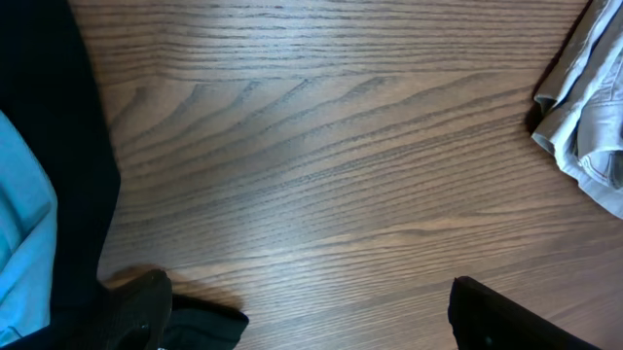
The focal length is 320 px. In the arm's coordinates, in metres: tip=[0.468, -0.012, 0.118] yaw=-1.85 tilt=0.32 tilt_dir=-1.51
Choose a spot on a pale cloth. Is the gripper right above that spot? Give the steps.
Pale cloth: at (578, 132)
Where the gripper would land: (255, 163)
Gap right in the picture ≈ 0.272 m
Gap up in the picture ≈ 0.010 m
Picture right, in the arm's axes = (cos(yaw), sin(yaw)) = (cos(-1.85), sin(-1.85)) = (-0.276, -0.961)
Picture up, in the arm's axes = (-sin(yaw), cos(yaw)) = (0.961, -0.276)
Move = gap right * picture right + gap up * picture up = 0.272 * (-0.276, -0.961) + 0.010 * (0.961, -0.276) = (-0.065, -0.264) m
Goal = tip + move = (0.468, -0.012) + (-0.065, -0.264) = (0.403, -0.276) m
Distance to move = sqrt((-0.065)^2 + (-0.264)^2) = 0.272 m
Lined up (within 0.02 m)? 0.272 >= 0.02, so no
